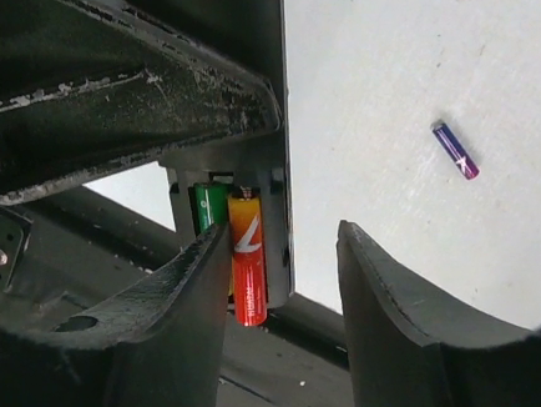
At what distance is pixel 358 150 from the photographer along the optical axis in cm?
34.7

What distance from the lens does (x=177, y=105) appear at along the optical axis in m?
0.126

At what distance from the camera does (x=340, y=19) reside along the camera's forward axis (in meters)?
0.320

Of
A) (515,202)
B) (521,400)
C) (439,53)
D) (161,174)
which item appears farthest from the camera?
(161,174)

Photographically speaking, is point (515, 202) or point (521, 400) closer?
point (521, 400)

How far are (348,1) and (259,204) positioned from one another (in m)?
0.220

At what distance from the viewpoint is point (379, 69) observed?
1.069 feet

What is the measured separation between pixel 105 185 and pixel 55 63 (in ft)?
0.920

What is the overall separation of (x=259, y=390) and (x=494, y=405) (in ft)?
1.330

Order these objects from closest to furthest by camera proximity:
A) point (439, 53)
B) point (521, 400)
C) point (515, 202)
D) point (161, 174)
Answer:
point (521, 400) < point (439, 53) < point (515, 202) < point (161, 174)

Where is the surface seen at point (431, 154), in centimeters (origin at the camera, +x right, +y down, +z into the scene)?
(11.4, -3.5, 33.8)

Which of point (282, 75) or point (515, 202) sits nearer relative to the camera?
point (282, 75)

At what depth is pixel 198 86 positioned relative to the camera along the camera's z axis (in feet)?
0.402

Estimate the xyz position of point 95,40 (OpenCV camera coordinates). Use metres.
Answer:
(-0.043, -0.040, 0.119)

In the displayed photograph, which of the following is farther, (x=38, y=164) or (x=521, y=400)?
(x=38, y=164)

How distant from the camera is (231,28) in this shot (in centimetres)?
12.2

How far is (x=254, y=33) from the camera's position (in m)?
0.122

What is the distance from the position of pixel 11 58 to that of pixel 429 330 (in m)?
0.117

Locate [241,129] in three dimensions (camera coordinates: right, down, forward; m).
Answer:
(-0.008, -0.019, 0.127)

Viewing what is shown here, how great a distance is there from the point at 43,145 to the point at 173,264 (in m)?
0.055

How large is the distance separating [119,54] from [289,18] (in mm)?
229

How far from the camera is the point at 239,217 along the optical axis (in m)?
0.150

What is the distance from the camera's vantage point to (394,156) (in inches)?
13.52
